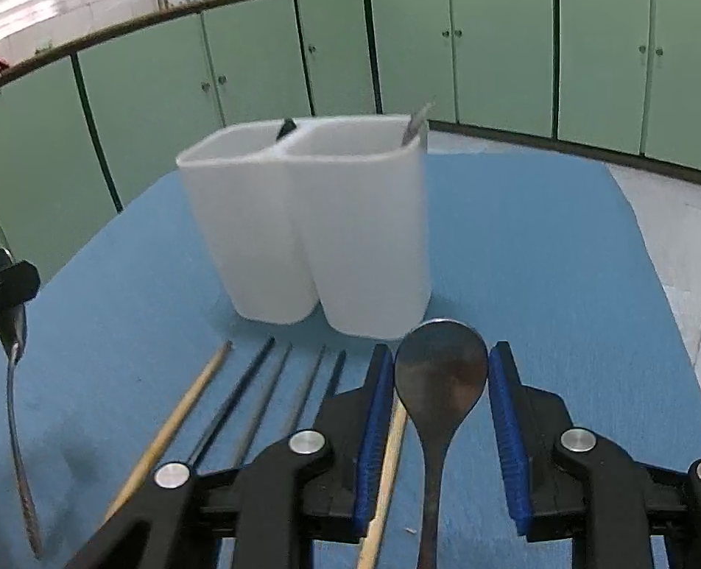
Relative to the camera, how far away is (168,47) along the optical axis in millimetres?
1311

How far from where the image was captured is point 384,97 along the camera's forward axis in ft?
7.01

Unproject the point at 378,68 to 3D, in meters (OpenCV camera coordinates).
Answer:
(0.109, -1.060, 2.049)

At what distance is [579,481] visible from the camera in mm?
66

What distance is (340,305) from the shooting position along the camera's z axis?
27.8cm

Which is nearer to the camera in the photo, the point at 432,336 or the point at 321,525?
the point at 321,525

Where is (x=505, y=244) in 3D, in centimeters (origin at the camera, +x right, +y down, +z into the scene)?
(12.0, -3.0, 33.8)

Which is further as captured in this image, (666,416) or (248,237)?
(248,237)

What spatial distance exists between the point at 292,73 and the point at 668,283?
159.1cm

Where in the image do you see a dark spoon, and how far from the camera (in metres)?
(441, 380), 0.117 metres

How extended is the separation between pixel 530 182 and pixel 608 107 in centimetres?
134.2

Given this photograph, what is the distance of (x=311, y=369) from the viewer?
10.70 inches

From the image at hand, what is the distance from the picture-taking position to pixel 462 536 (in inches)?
6.83

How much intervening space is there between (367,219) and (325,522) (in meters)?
0.18

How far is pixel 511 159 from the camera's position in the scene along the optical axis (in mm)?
461

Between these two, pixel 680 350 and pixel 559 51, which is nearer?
pixel 680 350

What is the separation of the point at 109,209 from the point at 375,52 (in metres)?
1.43

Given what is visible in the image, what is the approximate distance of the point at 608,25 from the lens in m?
1.19
